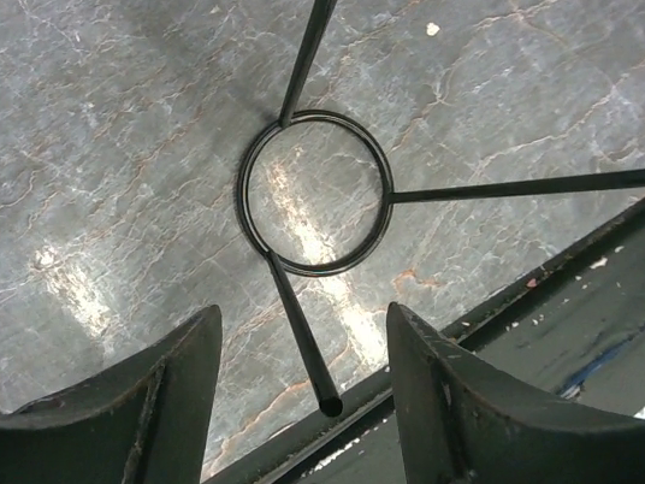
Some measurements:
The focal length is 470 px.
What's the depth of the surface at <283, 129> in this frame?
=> I'd estimate 22.4 cm.
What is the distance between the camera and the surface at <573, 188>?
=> Roughly 16.1 cm.
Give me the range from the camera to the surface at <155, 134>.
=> 21.1 cm.
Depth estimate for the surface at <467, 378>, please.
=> The surface at <467, 378> sits about 8.8 cm away.
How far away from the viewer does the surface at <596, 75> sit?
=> Its depth is about 29.0 cm.
